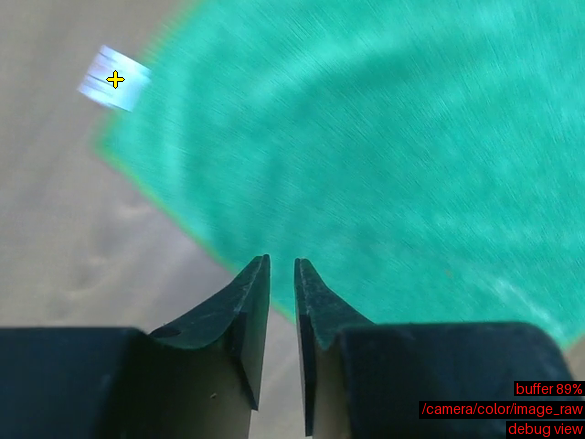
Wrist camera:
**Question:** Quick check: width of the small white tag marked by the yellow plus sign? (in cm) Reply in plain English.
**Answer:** The small white tag marked by the yellow plus sign measures 2.9 centimetres across.

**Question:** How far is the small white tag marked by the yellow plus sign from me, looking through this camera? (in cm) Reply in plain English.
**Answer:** The z-distance from the camera to the small white tag marked by the yellow plus sign is 18.1 centimetres.

